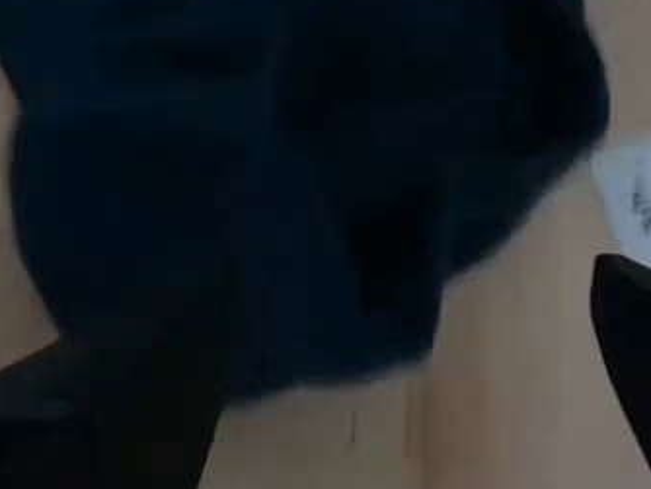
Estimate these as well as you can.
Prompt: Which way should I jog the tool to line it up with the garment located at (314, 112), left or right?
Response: left

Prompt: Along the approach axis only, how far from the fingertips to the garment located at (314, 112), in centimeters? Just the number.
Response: 11.7

